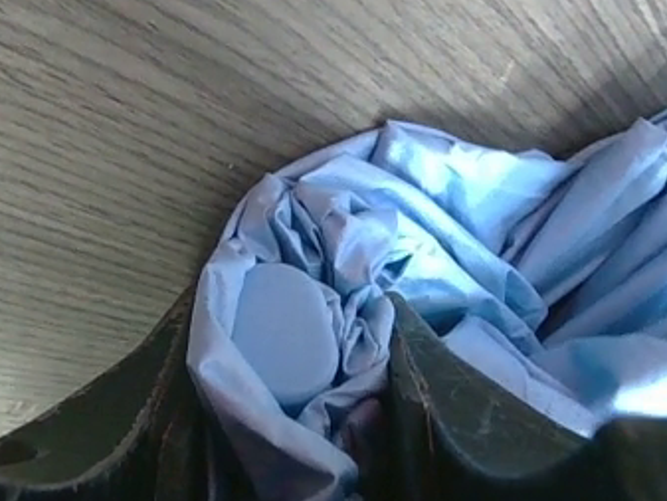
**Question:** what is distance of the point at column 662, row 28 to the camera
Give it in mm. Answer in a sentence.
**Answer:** The camera is separated from the point at column 662, row 28 by 167 mm.

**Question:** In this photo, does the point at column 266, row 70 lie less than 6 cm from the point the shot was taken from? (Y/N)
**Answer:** N.

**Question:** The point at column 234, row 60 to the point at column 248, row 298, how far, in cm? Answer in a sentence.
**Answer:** Going straight from the point at column 234, row 60 to the point at column 248, row 298 covers 4 cm.

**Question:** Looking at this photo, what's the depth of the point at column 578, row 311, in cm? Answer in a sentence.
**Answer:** The point at column 578, row 311 is at a depth of 18 cm.

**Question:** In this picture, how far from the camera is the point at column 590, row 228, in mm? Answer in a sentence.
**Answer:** From the viewpoint of this photo, the point at column 590, row 228 is 173 mm away.

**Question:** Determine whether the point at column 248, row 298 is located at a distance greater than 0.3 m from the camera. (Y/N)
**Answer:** N.

